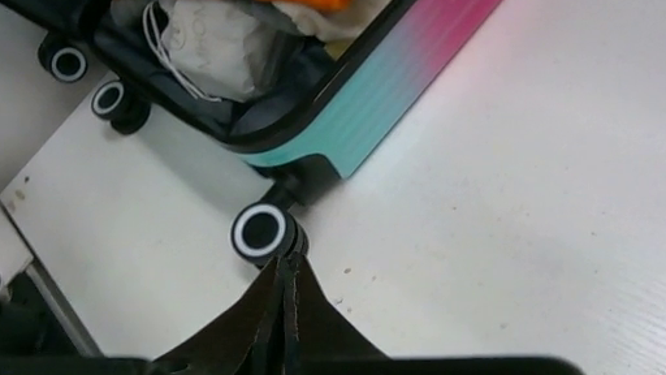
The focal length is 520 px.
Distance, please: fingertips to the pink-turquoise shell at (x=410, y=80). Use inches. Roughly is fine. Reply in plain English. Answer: Right now, the pink-turquoise shell at (x=410, y=80) is 13 inches from the gripper tips.
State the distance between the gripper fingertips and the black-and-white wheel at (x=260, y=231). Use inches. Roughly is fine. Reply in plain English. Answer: The distance separating the black-and-white wheel at (x=260, y=231) from the fingertips is 11 inches.
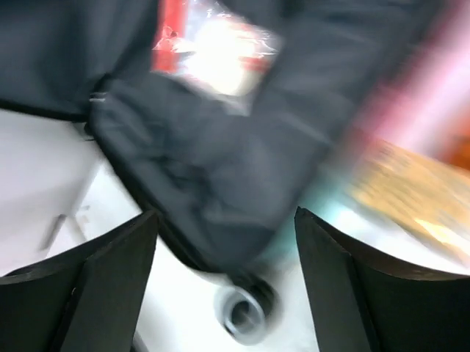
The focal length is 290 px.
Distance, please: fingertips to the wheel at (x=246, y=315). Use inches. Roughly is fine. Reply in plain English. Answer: Right now, the wheel at (x=246, y=315) is 8 inches from the gripper tips.
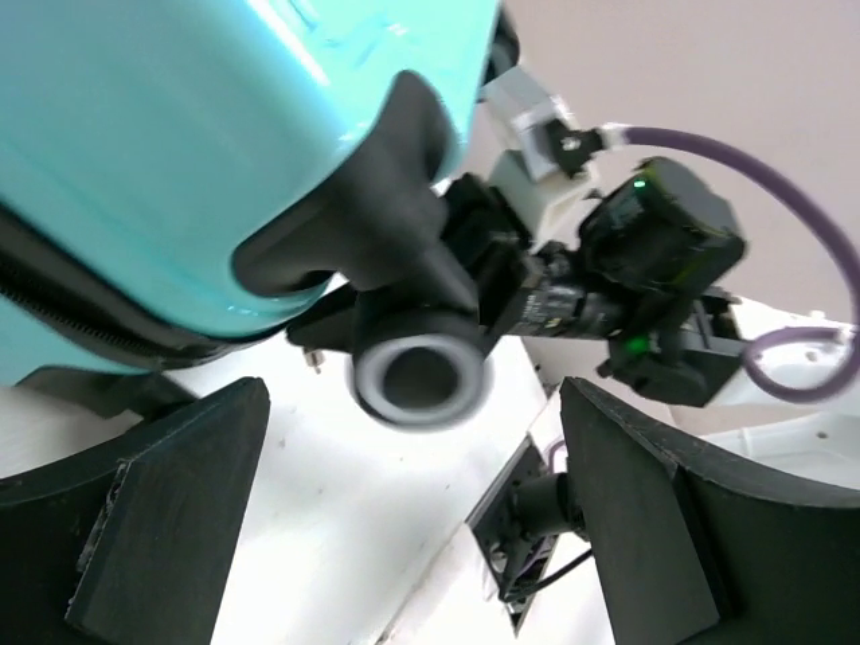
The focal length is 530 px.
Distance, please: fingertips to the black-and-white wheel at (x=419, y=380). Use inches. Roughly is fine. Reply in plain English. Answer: Right now, the black-and-white wheel at (x=419, y=380) is 2 inches from the gripper tips.
